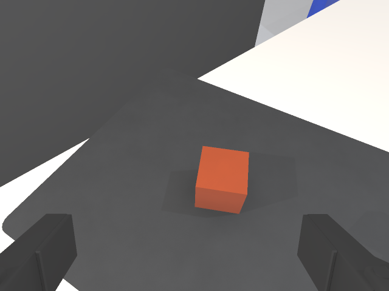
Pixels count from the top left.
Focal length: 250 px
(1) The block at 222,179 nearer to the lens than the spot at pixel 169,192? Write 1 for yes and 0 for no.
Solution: 1
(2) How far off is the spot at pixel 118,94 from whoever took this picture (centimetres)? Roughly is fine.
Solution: 77 cm.
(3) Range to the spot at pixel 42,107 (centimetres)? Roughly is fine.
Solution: 63 cm.
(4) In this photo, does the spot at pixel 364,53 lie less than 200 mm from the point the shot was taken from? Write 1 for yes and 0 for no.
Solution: 0
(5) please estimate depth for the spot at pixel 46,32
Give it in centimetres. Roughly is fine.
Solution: 53 cm.
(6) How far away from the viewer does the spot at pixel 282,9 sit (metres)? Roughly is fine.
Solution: 2.04 m.
